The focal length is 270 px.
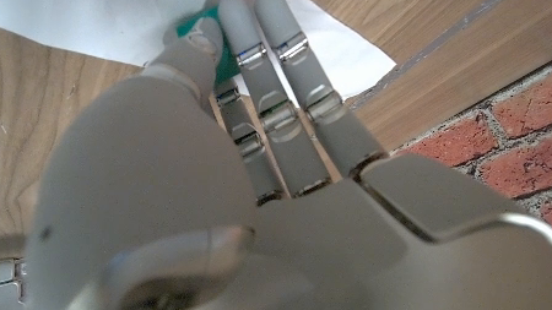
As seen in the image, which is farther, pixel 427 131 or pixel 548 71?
pixel 427 131

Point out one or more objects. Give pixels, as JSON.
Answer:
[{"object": "small green block", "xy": [227, 65]}]

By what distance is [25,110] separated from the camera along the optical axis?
15.2 centimetres

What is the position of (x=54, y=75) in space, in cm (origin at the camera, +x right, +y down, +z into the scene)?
(-12.7, -4.2, 13.9)

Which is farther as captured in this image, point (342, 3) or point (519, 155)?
point (519, 155)

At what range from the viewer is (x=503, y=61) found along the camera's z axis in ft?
1.192

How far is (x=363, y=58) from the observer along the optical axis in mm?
240

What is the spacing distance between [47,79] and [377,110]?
13.21 inches

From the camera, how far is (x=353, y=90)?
28.3cm

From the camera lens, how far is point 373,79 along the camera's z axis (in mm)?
277

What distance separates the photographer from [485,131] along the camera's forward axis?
46.5 cm

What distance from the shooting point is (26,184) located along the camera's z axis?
0.728 ft

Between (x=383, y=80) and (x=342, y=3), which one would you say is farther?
(x=383, y=80)

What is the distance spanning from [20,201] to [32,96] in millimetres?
162

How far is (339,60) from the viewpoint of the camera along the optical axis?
0.751 ft

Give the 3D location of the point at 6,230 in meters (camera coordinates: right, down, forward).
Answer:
(-0.313, 0.082, 0.284)

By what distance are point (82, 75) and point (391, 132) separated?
17.09 inches

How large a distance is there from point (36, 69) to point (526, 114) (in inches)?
22.39
